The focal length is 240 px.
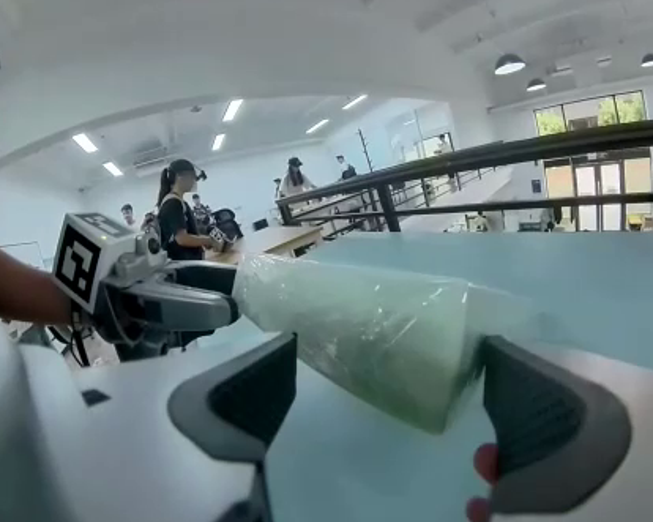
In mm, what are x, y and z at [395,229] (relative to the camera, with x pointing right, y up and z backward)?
(378, 172, -1276)

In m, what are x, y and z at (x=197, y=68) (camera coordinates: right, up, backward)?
(-1.376, 1.781, -1.820)

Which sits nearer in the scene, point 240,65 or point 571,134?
point 571,134

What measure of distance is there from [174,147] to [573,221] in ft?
40.683

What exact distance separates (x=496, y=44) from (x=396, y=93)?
3394mm

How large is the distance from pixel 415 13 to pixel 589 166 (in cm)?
685.4

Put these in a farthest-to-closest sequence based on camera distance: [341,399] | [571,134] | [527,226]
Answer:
[527,226] > [571,134] > [341,399]

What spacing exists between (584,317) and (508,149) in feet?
2.228

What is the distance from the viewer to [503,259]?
1.611 ft

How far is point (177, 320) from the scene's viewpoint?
0.620 feet

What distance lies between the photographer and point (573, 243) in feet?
1.307

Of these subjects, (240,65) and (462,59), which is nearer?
(240,65)

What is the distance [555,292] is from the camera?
31.3cm

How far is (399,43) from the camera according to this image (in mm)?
3016

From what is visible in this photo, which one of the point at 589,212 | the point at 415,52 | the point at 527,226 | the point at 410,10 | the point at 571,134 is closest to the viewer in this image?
the point at 571,134

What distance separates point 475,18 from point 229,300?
5859 millimetres

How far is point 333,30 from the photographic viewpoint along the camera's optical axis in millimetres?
2423

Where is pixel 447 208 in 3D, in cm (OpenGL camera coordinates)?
(56.5, 23.8, -100.3)

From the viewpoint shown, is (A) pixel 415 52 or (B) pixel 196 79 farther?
(A) pixel 415 52

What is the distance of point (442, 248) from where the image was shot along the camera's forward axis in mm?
690

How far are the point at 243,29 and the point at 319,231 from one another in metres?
2.475

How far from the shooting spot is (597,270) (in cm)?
29.1

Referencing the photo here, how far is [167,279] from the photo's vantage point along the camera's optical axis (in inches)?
9.44
